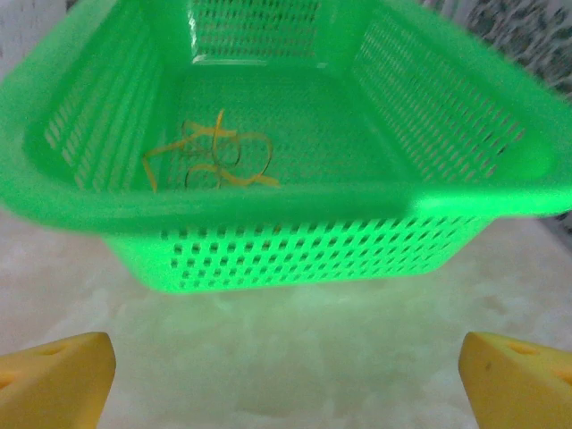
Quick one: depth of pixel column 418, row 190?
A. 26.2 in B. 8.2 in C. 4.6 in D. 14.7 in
C
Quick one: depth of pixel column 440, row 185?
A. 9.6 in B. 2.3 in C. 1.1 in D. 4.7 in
D
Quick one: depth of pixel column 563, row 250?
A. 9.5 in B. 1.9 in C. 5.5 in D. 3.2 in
A
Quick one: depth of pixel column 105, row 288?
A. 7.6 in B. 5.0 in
A
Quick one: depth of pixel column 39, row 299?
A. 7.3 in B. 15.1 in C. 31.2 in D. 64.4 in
A
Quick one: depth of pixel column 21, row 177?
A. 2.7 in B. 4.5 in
B
